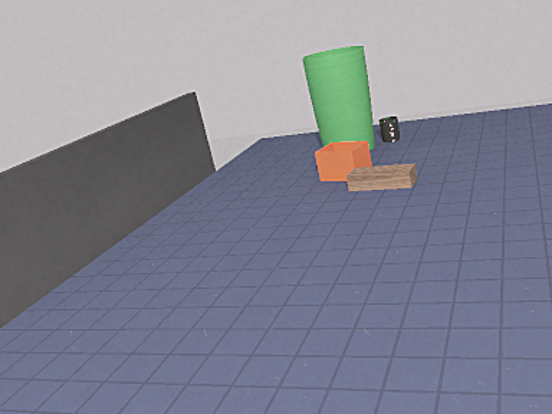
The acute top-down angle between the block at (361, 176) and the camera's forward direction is 61 degrees.
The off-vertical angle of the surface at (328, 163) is 0 degrees.
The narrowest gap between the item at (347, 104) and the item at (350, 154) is 7.2 cm.
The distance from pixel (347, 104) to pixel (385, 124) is 10.1 cm.
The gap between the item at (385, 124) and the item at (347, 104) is 1.4 cm.
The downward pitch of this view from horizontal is 18 degrees.
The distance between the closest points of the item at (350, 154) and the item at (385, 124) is 15.4 cm.
